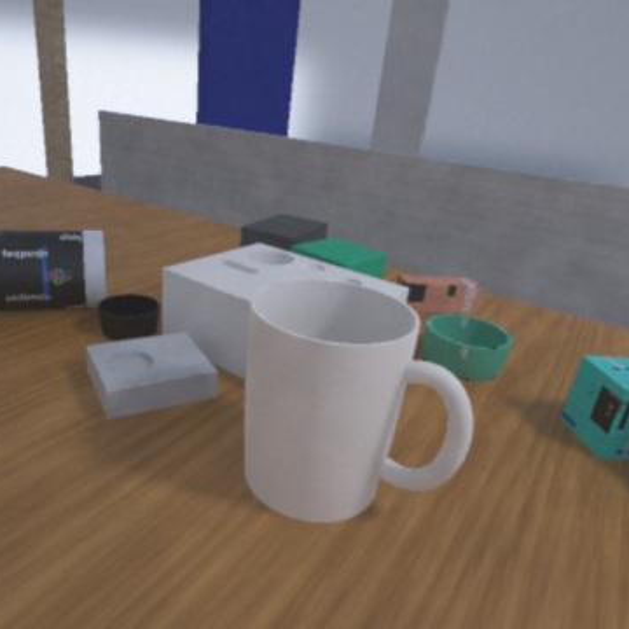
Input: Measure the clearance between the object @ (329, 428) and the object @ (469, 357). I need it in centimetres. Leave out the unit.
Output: 12
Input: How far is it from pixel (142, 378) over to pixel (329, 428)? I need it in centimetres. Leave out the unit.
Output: 14
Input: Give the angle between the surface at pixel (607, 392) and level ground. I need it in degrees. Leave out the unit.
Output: 90
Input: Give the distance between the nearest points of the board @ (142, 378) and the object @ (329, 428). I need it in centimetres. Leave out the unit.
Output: 5
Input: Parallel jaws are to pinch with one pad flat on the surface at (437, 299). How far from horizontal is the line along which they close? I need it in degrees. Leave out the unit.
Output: 0
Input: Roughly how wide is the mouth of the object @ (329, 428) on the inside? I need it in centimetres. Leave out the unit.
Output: 7
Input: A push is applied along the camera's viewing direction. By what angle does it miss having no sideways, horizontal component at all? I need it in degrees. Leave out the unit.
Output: 67
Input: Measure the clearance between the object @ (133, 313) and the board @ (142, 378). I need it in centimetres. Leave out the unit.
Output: 3
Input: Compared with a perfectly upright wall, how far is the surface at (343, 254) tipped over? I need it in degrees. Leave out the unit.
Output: 89
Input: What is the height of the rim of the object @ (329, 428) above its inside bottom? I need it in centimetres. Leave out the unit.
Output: 9
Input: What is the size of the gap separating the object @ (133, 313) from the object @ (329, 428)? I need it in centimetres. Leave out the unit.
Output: 14
